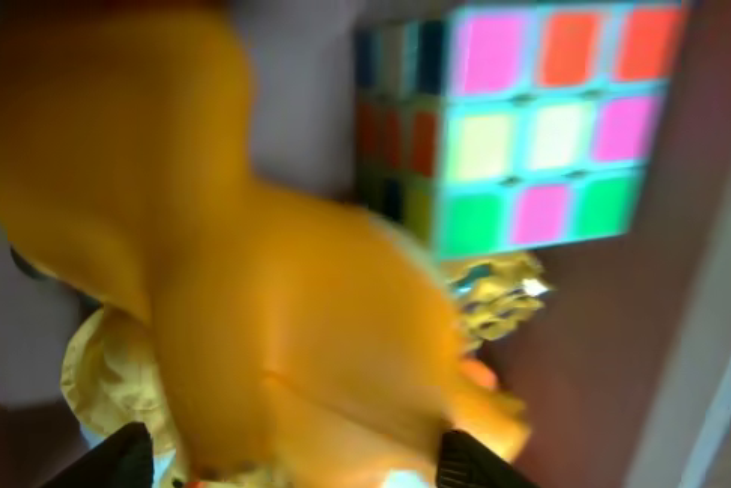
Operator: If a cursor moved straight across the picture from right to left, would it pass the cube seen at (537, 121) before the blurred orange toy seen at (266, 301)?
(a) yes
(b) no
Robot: (a) yes
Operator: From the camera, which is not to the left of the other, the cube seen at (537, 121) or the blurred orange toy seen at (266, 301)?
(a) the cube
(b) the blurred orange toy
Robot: (a) the cube
